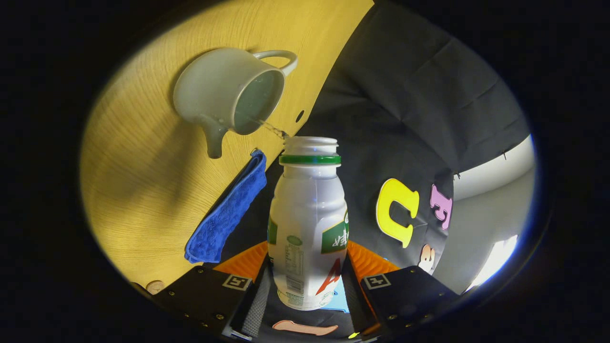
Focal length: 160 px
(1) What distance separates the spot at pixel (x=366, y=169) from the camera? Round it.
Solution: 60cm.
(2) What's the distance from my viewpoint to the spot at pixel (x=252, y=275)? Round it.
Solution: 7cm.
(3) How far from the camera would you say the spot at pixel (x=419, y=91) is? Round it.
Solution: 60cm.
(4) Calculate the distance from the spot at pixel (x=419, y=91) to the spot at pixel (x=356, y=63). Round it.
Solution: 43cm.
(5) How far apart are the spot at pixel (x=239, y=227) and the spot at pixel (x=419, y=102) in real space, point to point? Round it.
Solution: 111cm.
